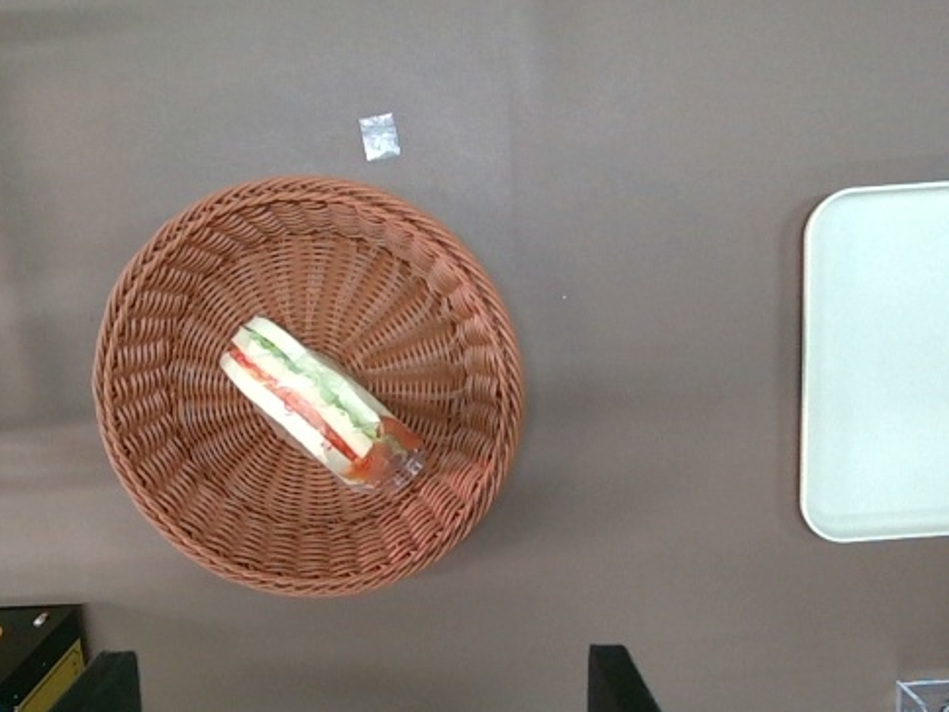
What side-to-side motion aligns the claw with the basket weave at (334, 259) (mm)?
Left: 44 millimeters.
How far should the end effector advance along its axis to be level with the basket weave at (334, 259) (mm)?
~399 millimeters.
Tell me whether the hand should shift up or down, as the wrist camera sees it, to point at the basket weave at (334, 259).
Up.
